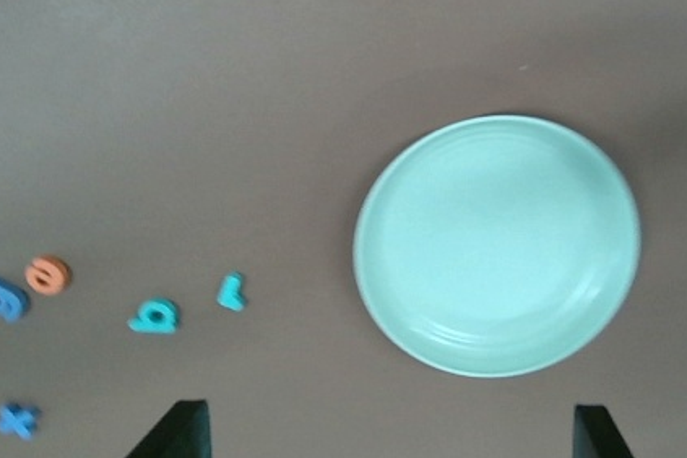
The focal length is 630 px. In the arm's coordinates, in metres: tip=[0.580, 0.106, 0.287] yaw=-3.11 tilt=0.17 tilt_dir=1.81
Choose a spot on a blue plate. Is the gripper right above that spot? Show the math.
Blue plate: pixel (497, 229)
Spot straight below the gripper: (404, 167)
Error right in the picture ≈ 0.066 m
Error up in the picture ≈ -0.052 m
Picture right, in the arm's axes = (cos(yaw), sin(yaw)) = (cos(-3.11), sin(-3.11)) = (-1.000, -0.032)
Picture up, in the arm's axes = (-sin(yaw), cos(yaw)) = (0.032, -1.000)
Move = error right × picture right + error up × picture up = 0.066 × (-1.000, -0.032) + (-0.052) × (0.032, -1.000) = (-0.068, 0.050) m
New position = tip + move = (0.580, 0.106) + (-0.068, 0.050) = (0.512, 0.156) m
Distance to move = √((-0.068)² + 0.050²) = 0.084 m
Lined up (within 0.02 m)? 0.084 ≥ 0.02, so no
